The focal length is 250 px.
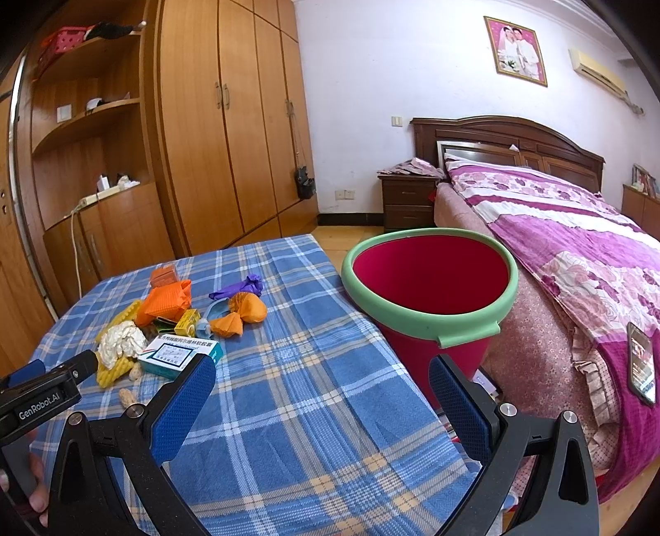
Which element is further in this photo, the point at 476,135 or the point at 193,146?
the point at 476,135

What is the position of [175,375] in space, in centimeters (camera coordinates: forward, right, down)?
(20.4, -14.3, 9.0)

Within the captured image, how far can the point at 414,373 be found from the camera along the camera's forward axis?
29.5 centimetres

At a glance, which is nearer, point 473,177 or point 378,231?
point 473,177

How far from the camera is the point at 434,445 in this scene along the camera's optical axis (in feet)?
0.46

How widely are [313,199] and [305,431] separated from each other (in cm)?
221.8

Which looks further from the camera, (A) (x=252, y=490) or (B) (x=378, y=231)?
(B) (x=378, y=231)

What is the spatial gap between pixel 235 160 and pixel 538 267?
132.7 cm

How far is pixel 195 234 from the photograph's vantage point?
0.97 meters

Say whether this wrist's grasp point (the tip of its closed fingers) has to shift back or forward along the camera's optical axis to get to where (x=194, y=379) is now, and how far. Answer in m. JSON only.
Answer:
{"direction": "back", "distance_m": 0.042}

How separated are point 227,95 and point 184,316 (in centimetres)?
124.5

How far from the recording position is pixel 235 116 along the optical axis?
107.2 cm

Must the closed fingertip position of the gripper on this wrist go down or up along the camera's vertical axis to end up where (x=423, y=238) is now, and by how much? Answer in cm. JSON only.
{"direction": "up", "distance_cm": 11.4}

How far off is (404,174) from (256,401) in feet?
6.10

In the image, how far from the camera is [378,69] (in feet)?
5.12

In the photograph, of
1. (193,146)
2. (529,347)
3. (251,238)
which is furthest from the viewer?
(251,238)

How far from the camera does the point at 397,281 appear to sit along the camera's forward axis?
1.492 feet

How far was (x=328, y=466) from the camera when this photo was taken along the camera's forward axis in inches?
5.46

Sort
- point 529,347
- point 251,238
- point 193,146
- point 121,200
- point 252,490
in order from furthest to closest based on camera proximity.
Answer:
point 251,238
point 193,146
point 121,200
point 529,347
point 252,490

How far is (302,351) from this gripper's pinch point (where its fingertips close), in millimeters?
122

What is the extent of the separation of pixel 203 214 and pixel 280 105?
3.550ft

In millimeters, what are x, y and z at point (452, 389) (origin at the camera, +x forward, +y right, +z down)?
(82, 49, 41)

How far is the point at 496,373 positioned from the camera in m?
0.43

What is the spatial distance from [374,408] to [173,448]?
15.3cm

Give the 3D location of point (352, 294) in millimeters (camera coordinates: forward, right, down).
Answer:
(297, 33, 14)

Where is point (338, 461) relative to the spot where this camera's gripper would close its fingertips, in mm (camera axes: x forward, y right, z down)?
(13, 9, 84)

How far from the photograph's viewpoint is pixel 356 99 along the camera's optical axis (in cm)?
175.9
